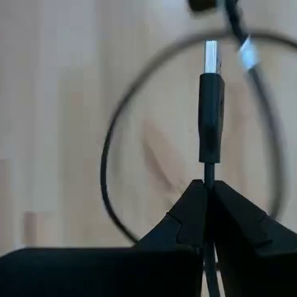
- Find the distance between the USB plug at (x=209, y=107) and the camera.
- 0.098 m
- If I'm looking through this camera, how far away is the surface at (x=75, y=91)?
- 0.304 m
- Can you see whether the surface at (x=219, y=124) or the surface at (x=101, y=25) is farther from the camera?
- the surface at (x=101, y=25)
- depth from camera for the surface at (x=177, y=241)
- 0.060 m
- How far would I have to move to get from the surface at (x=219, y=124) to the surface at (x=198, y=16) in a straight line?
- 0.208 m
